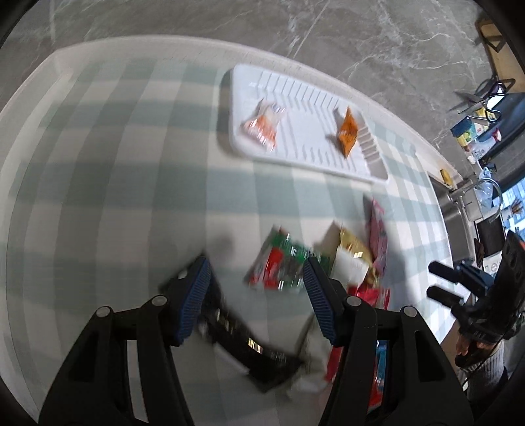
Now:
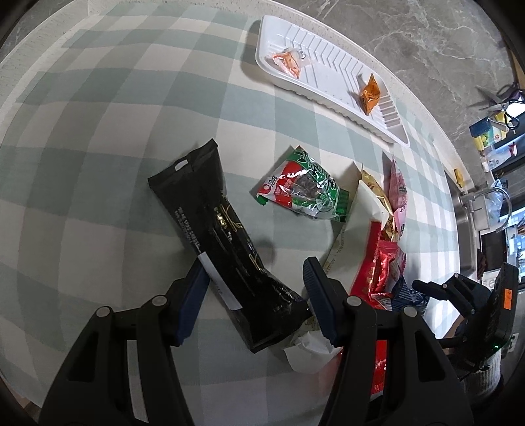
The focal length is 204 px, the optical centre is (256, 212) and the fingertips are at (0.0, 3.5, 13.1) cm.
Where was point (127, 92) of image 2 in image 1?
[115, 193]
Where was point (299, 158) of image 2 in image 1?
[281, 243]
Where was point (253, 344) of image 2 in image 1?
[261, 386]
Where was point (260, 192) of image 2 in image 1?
[251, 280]
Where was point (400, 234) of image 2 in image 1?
[382, 275]
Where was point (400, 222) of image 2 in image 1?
[381, 267]
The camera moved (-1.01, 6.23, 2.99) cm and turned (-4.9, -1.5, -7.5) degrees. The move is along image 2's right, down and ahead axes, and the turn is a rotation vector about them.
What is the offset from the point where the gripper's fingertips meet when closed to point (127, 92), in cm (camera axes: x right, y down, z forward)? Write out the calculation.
Match in image 1: (115, 193)
Lens distortion: too large to triangulate
Estimated depth ~ 13.6 cm
Right of the camera ~ -12.0 cm
Down from the camera ~ -11.1 cm
Offset = (right, down, depth) - fingertips = (-12.0, -11.1, 13.6) - (0.0, 3.5, 13.1) = (-12.0, -14.6, 0.5) cm
If I closed now, would that point be between the fingertips? no
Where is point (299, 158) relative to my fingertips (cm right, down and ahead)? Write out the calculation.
Match in image 1: (281, 243)
Lens distortion: small
Corrected for the turn = (281, 243) rotated by (4.9, 1.5, 7.5) degrees = (283, 229)
Shift in y = 229 - 158 = 71 px
Pixels from centre = 229 - 212 = 17 px
Depth = (focal length * move down - pixels from centre * move ahead) / shift = (204 * 6.23 - 17 * 2.99) / 71 = (1270.92 - 50.83) / 71 = 1220.09 / 71 = 17.2 cm
Right of the camera ~ 3.8 cm
Down from the camera ~ -4.8 cm
Offset = (right, down, depth) - fingertips = (3.8, -4.8, 17.2) - (0.0, 3.5, 13.1) = (3.8, -8.3, 4.1) cm
If I closed now, would that point be between the fingertips? no
